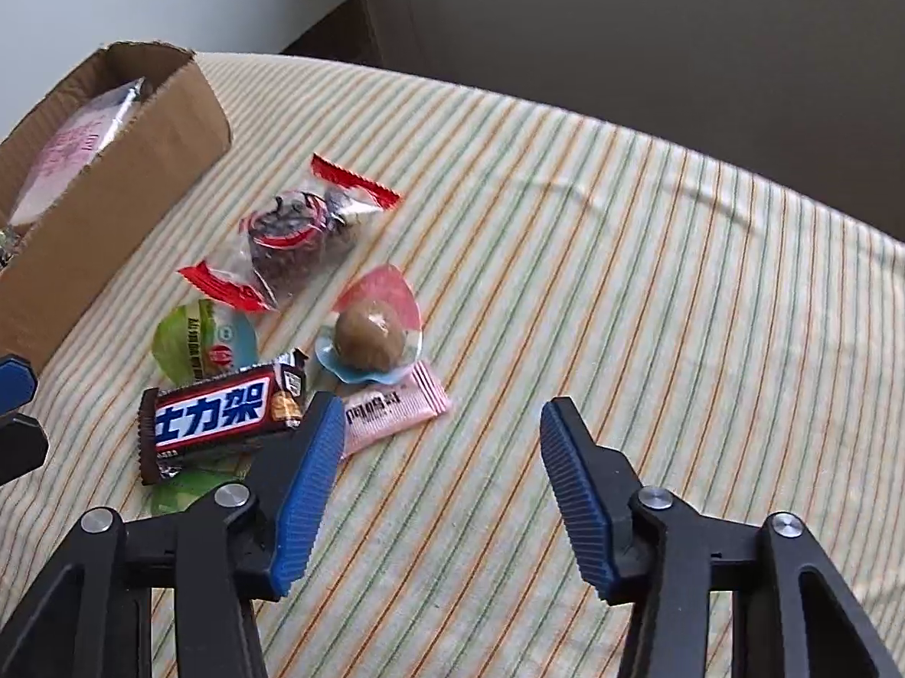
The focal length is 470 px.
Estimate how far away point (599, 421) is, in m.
0.153
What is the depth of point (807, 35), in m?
0.364
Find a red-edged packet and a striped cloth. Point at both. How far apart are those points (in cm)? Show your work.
Red-edged packet: at (313, 225), depth: about 18.0 cm
Striped cloth: at (769, 353), depth: about 15.3 cm
Gap across the image: about 18.8 cm
Depth gap = 18.0 - 15.3 = 2.7 cm
Total distance = sqrt(gap across the image^2 + depth gap^2) = sqrt(18.8^2 + 2.7^2) = 19.0 cm
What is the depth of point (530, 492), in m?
0.144
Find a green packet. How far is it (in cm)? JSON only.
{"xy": [203, 339], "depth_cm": 16.4}
